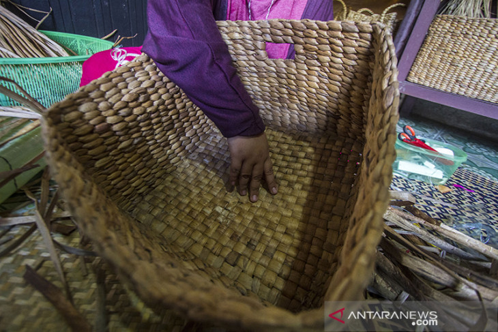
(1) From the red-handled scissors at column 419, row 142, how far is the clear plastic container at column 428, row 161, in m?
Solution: 0.058 metres
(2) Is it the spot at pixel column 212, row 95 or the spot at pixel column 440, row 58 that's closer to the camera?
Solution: the spot at pixel column 212, row 95
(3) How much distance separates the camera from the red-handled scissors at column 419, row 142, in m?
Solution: 0.860 metres
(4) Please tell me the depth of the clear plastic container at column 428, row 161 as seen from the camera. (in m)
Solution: 0.853 metres
